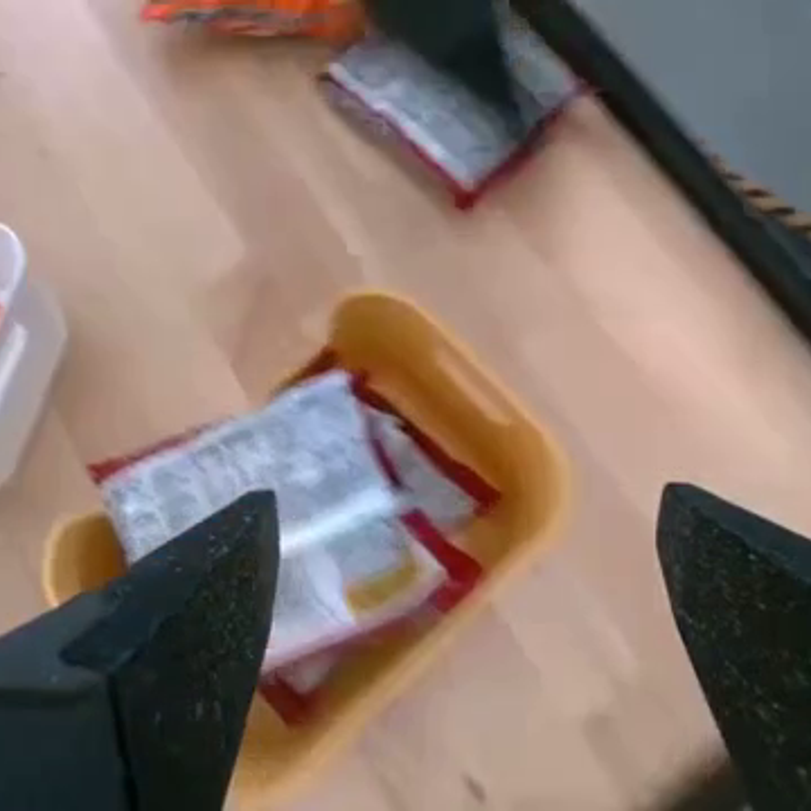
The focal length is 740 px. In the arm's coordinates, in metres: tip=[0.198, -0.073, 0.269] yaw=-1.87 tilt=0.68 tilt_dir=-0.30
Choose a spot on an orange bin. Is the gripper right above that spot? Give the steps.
Orange bin: at (530, 451)
Where the gripper would land: (423, 602)
Error right in the picture: about 0.049 m
Error up in the picture: about 0.068 m
Picture right, in the arm's axes = (cos(yaw), sin(yaw)) = (cos(-1.87), sin(-1.87)) = (-0.295, -0.956)
Picture up, in the arm's axes = (-sin(yaw), cos(yaw)) = (0.956, -0.295)
Move = error right * picture right + error up * picture up = 0.049 * (-0.295, -0.956) + 0.068 * (0.956, -0.295) = (0.051, -0.067) m
Goal = tip + move = (0.198, -0.073) + (0.051, -0.067) = (0.249, -0.140) m
Distance to move = sqrt(0.051^2 + (-0.067)^2) = 0.084 m
Lined up (within 0.02 m)? 0.084 >= 0.02, so no
